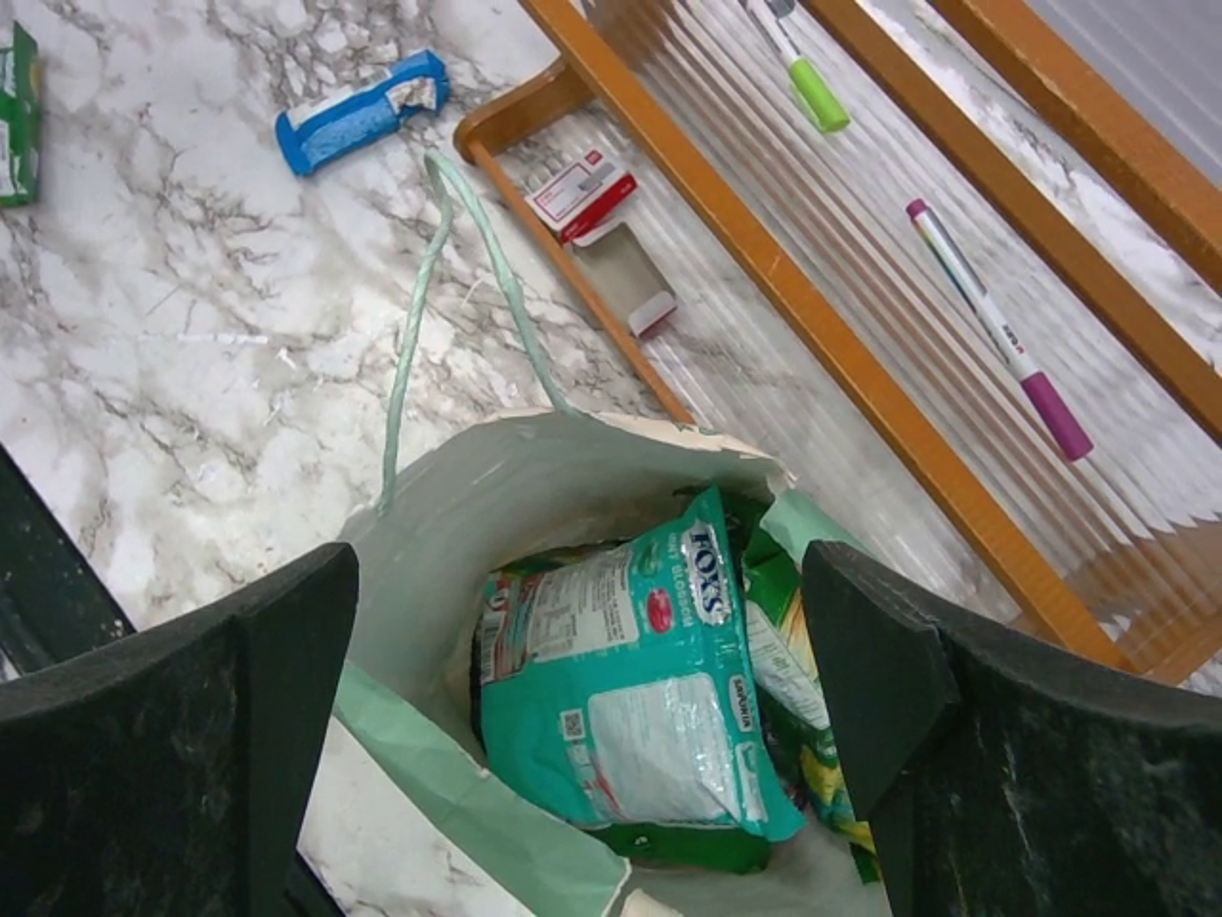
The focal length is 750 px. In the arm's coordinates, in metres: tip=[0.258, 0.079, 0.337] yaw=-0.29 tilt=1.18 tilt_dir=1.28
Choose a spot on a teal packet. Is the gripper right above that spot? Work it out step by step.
Teal packet: at (617, 686)
Where the gripper would land: (592, 628)
Offset right in the image: about 0.010 m
Offset up in the image: about -0.024 m
Image right, in the arm's axes = (cos(yaw), sin(yaw)) = (cos(-0.29), sin(-0.29)) = (0.958, -0.286)
Image up, in the arm's axes = (-sin(yaw), cos(yaw)) = (0.286, 0.958)
Move = offset right * image right + offset up * image up = 0.010 * (0.958, -0.286) + (-0.024) * (0.286, 0.958) = (0.003, -0.026) m
New position = tip + move = (0.258, 0.079) + (0.003, -0.026) = (0.261, 0.053) m
Length of the move = sqrt(0.003^2 + (-0.026)^2) = 0.026 m
Lined up (within 0.02 m)? 0.026 >= 0.02, so no
